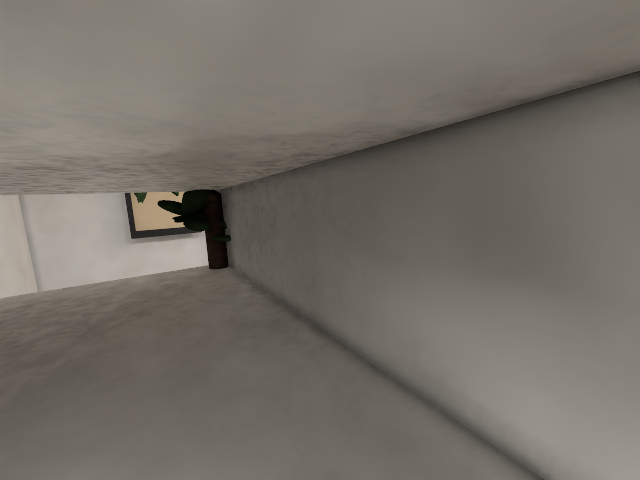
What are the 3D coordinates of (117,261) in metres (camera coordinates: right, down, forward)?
(-2.183, 0.232, 2.912)

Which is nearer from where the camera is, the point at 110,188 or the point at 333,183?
the point at 333,183

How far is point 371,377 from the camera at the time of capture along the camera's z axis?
441mm

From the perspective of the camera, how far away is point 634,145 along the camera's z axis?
0.648 feet

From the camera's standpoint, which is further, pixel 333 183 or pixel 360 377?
pixel 333 183

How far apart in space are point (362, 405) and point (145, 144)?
44.8cm

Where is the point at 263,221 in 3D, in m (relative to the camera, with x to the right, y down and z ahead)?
(-0.177, -0.058, 0.846)

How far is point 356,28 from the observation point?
128mm

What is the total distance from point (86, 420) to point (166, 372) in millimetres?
117

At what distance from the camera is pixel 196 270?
1.259 meters

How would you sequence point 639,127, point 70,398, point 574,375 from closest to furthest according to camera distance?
1. point 639,127
2. point 574,375
3. point 70,398

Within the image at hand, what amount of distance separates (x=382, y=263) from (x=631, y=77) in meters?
0.307

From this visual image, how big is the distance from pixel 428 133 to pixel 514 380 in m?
0.293

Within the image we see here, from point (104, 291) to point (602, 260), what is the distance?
130.0cm

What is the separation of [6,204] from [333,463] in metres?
3.299

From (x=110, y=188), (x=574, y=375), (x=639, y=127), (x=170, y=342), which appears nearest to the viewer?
(x=639, y=127)

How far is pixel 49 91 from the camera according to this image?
0.177 m

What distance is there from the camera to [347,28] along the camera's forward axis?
5.03 inches

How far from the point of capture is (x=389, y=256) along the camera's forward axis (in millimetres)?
414

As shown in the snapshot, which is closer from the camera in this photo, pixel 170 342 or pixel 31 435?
pixel 31 435

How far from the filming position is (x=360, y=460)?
0.301 metres

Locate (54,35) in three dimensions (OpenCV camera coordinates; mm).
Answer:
(-120, -92, 122)

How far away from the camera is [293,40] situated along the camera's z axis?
135mm
